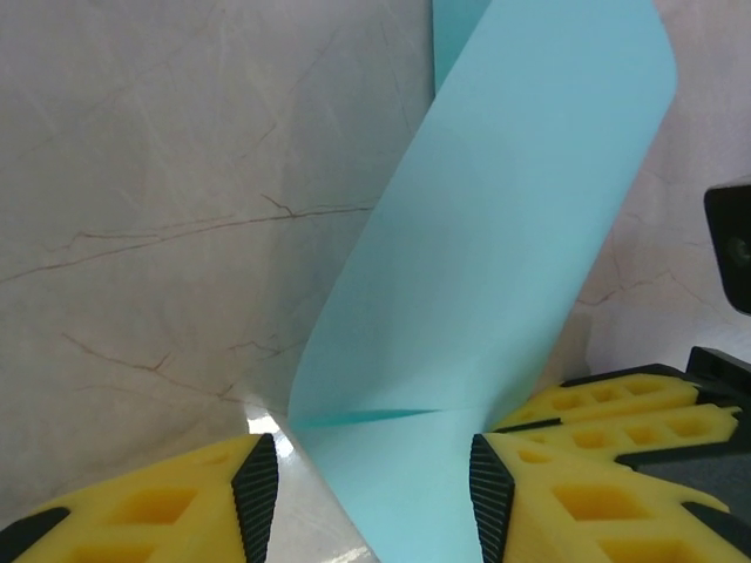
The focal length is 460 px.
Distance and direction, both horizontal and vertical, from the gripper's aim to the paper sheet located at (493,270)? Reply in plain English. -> The gripper is lined up with the paper sheet located at (493,270) once it moves 3.3 centimetres right and 2.1 centimetres up.
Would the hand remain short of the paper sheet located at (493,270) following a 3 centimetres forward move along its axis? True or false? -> true
